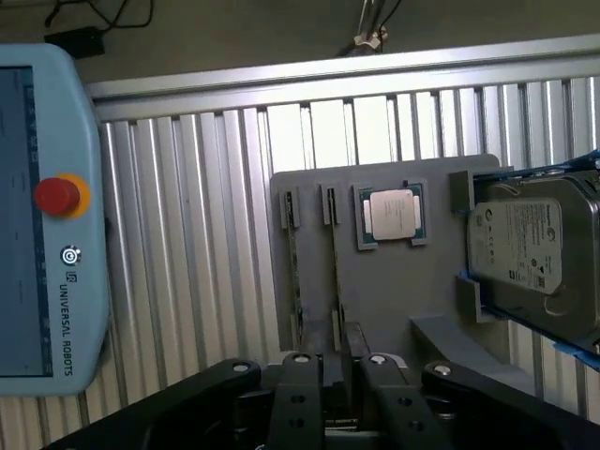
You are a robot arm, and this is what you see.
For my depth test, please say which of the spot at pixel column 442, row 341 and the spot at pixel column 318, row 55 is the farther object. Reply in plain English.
Of the spot at pixel column 442, row 341 and the spot at pixel column 318, row 55, the camera is farther from the spot at pixel column 318, row 55.
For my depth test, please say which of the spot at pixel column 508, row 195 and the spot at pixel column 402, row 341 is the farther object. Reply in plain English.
Of the spot at pixel column 508, row 195 and the spot at pixel column 402, row 341, the camera is farther from the spot at pixel column 402, row 341.
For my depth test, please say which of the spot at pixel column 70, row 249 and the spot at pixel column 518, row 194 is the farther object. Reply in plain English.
Of the spot at pixel column 70, row 249 and the spot at pixel column 518, row 194, the camera is farther from the spot at pixel column 70, row 249.
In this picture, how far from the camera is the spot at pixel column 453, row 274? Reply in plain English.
The spot at pixel column 453, row 274 has a depth from the camera of 33.5 centimeters.
